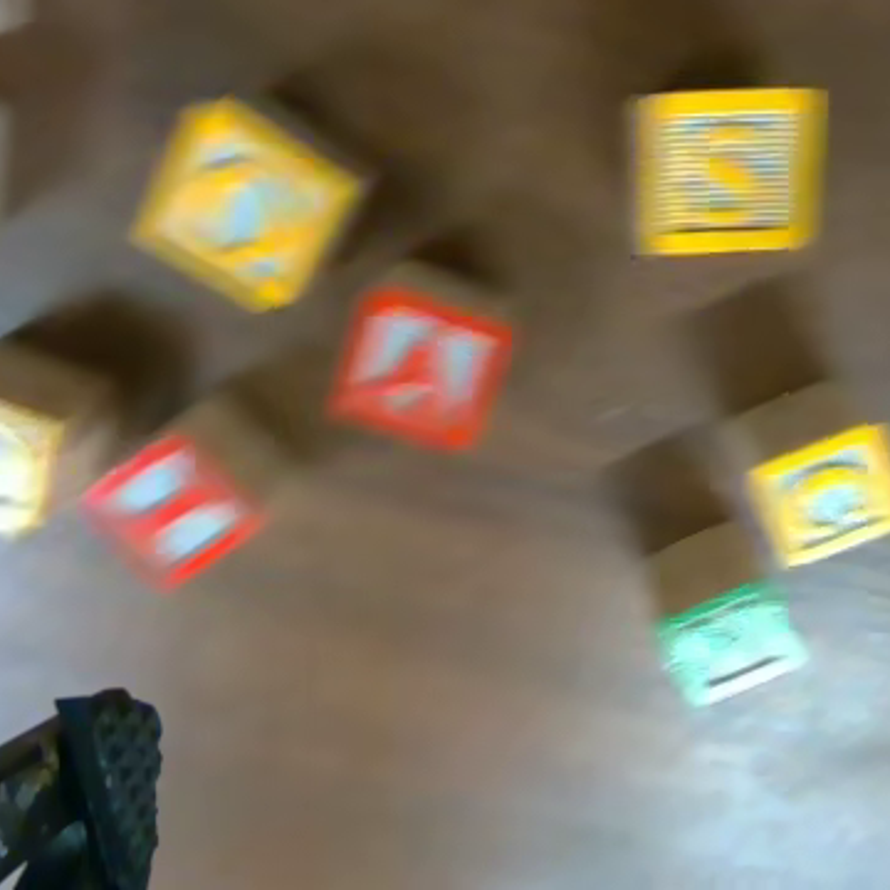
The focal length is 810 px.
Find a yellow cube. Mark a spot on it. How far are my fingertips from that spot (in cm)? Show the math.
Where the fingertips would meet: at (544, 731), depth ≈ 9.5 cm
Yellow cube: at (730, 169), depth ≈ 15.6 cm
Ahead = object depth - fingertip depth = 15.6 - 9.5 = 6.1 cm
Right of the fingertips ≈ 3.6 cm
Down from the fingertips ≈ -8.8 cm
Straight-line distance = sqrt(ahead^2 + right^2 + down^2) = sqrt(6.1^2 + 3.6^2 + (-8.8)^2) = 11.3 cm
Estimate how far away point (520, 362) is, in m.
0.204
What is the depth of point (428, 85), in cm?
17.7
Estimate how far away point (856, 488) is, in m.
0.187
